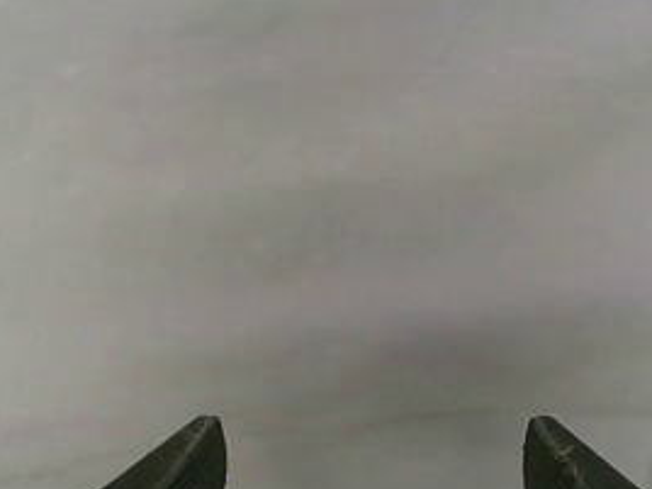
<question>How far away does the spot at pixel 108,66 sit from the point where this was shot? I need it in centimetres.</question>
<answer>That's 17.4 centimetres.</answer>
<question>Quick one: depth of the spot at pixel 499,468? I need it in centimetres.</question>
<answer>18.7 centimetres from the camera.</answer>
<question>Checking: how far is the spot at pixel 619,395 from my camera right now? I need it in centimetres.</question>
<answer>Roughly 18.0 centimetres.</answer>
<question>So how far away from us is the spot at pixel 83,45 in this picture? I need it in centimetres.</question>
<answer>About 17.3 centimetres from the camera.</answer>
